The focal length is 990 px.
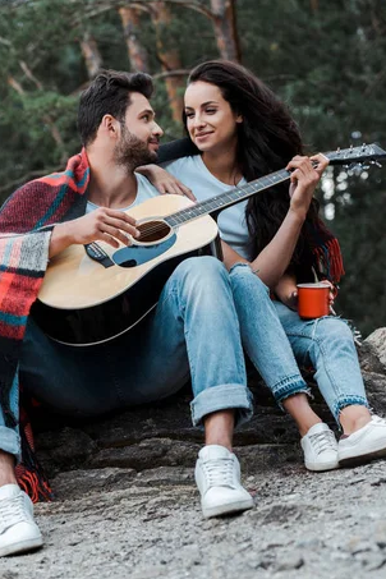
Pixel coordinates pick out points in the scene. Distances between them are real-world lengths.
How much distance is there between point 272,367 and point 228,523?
0.66m

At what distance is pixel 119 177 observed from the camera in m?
4.01

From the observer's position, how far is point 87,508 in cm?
362

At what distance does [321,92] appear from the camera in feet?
41.4

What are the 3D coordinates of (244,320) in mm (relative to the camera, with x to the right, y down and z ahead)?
(178, 106, 3404)

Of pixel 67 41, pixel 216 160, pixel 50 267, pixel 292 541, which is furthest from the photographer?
pixel 67 41

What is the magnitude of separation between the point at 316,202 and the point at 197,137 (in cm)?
58

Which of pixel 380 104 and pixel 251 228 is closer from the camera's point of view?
pixel 251 228

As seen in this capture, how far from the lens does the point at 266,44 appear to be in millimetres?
13079

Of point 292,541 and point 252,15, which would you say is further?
point 252,15

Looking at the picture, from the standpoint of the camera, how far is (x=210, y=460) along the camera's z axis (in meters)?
3.00

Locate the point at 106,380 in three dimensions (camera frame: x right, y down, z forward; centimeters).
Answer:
(-33, 34, 372)

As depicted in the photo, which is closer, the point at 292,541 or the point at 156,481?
the point at 292,541

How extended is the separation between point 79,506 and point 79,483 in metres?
0.26

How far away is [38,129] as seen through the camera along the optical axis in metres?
10.6

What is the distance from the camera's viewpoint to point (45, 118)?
10.5 m

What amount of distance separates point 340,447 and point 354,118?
9.95 meters

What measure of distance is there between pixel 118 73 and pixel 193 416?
1631mm

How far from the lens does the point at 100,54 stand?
1489 cm

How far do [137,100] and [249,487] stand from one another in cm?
162

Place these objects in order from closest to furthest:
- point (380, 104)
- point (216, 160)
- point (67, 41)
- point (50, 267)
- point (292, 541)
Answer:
point (292, 541) → point (50, 267) → point (216, 160) → point (67, 41) → point (380, 104)

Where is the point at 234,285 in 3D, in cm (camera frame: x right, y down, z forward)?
(14, -1, 343)

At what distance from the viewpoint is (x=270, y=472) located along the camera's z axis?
12.2 ft
